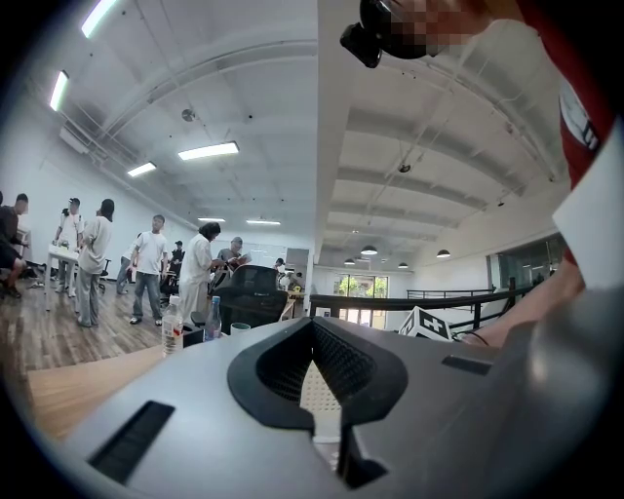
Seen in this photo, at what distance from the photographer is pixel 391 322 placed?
565.8 cm

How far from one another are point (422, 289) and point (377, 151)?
230.75 inches

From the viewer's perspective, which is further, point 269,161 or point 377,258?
point 377,258

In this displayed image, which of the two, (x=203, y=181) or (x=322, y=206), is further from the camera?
(x=203, y=181)

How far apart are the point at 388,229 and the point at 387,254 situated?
1315 millimetres

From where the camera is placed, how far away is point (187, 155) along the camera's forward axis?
1786 mm

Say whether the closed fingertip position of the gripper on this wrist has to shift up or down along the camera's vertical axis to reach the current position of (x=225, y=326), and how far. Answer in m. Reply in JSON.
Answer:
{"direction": "down", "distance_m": 0.409}

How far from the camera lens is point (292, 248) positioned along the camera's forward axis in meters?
5.562

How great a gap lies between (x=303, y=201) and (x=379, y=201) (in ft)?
7.964

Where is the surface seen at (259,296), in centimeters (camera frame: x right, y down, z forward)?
(-30.2, 29.7, 82.4)

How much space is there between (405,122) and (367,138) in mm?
758

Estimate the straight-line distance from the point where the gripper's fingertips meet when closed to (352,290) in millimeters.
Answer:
6292

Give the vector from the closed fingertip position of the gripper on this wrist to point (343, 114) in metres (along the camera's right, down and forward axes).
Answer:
(0.211, -0.932, 0.655)

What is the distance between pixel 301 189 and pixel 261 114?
2.319 meters

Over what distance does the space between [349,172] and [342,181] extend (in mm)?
369

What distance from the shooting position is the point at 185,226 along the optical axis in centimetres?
491.3

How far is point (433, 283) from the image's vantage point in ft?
16.293

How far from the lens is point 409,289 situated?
5.795 m

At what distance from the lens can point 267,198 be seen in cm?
462.1

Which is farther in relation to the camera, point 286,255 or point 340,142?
point 286,255

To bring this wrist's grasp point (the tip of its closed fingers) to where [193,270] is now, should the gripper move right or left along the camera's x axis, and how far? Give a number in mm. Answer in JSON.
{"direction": "left", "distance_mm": 1316}

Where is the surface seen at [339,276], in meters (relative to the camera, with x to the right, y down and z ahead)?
(1.234, 1.241, 6.082)

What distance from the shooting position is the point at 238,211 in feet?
18.438

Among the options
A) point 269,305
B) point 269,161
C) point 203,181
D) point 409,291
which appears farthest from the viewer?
point 409,291

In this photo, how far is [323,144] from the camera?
103.3cm

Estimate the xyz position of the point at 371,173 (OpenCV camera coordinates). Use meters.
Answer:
(1.525, -1.823, 3.285)

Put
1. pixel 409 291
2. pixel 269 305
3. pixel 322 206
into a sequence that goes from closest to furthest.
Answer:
pixel 269 305
pixel 322 206
pixel 409 291
